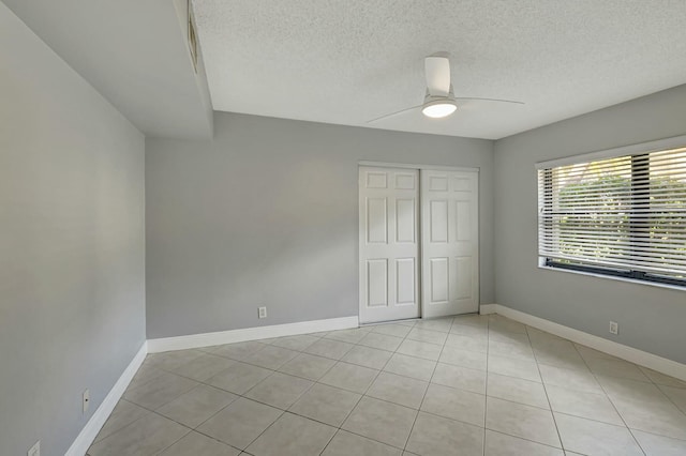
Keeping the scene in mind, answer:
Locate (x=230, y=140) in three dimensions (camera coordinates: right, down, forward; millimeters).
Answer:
(-1240, -967, 3416)

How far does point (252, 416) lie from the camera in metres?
2.15

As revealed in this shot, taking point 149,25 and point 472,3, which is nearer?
point 149,25

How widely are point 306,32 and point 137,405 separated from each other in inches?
113

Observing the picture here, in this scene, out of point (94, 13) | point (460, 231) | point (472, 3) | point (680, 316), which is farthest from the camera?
point (460, 231)

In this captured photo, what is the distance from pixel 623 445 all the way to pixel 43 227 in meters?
3.39

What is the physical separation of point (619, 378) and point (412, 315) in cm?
212

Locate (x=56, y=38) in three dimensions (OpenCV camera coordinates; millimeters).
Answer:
(-1349, -895, 1451)

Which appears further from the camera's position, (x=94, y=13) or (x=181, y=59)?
(x=181, y=59)

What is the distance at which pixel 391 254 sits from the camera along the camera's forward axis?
411 centimetres

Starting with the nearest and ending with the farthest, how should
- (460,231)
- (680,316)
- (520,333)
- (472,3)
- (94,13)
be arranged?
(94,13) → (472,3) → (680,316) → (520,333) → (460,231)

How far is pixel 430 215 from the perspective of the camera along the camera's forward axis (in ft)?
14.0

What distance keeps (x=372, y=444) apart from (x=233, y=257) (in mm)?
2321

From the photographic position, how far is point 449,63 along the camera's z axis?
226cm

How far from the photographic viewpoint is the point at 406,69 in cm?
241

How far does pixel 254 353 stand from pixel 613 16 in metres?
3.78

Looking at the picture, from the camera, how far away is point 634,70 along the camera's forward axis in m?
2.38

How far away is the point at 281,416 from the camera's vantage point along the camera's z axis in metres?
2.14

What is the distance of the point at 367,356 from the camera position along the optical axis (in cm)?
308

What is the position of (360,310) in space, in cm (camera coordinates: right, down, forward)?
(23, 107, 397)

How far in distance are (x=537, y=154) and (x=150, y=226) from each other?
4.58 meters

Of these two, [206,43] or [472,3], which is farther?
[206,43]

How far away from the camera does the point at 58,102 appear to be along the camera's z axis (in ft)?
5.36
